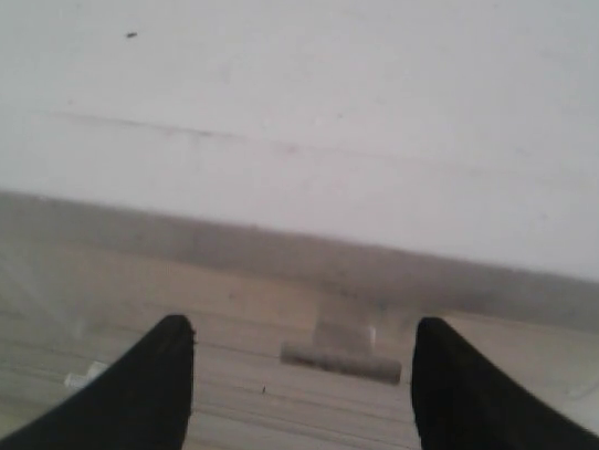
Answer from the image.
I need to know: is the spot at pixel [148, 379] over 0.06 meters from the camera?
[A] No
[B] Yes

B

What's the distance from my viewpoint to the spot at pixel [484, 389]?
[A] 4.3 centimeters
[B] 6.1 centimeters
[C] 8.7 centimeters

C

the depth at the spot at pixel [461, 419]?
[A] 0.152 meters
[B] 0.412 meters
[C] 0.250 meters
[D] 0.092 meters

D

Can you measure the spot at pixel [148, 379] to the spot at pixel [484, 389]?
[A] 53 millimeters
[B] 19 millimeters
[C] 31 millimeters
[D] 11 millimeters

A

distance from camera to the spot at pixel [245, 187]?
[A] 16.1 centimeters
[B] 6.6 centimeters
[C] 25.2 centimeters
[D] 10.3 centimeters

D

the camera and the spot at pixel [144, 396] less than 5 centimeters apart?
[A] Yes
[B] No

B

